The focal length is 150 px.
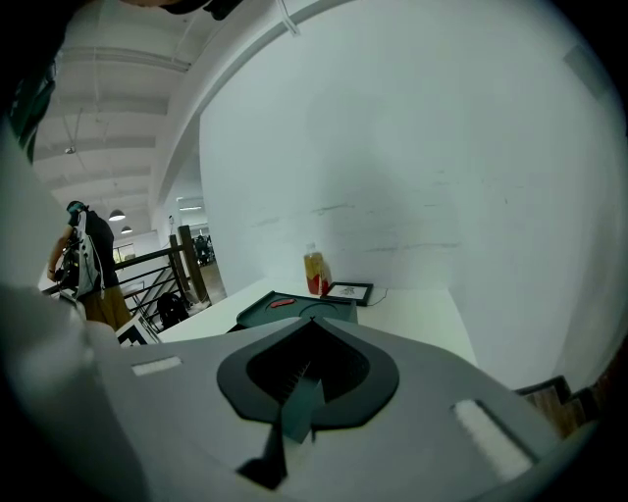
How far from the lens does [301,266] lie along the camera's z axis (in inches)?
23.98

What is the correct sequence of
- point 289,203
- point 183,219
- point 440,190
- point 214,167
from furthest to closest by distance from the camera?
point 183,219, point 214,167, point 289,203, point 440,190

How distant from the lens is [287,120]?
18.69 inches

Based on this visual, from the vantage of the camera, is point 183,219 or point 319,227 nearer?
point 319,227

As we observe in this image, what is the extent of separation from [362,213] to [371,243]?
99mm

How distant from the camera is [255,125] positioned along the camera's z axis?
552 millimetres

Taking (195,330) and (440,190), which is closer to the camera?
(440,190)

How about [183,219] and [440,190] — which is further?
[183,219]

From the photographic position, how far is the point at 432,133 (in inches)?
11.08

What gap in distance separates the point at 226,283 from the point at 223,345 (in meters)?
1.19

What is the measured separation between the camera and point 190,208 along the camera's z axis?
315.5 centimetres

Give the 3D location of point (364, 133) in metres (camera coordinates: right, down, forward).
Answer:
(0.148, -0.340, 0.372)

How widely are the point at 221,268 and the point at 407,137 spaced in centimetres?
128.0

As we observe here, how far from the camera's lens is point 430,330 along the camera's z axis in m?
0.25

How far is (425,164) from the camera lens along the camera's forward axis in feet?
1.04

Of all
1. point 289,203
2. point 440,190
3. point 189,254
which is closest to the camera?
point 440,190

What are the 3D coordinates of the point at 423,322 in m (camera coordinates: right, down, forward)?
(0.254, 0.178, 0.282)

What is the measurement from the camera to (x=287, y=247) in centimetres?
62.0

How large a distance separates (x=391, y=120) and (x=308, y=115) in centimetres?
28.7

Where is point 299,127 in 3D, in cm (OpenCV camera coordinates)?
(-5.7, -43.9, 46.1)

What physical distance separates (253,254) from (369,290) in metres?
0.59

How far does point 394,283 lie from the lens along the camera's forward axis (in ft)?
1.44

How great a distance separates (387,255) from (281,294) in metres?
0.34
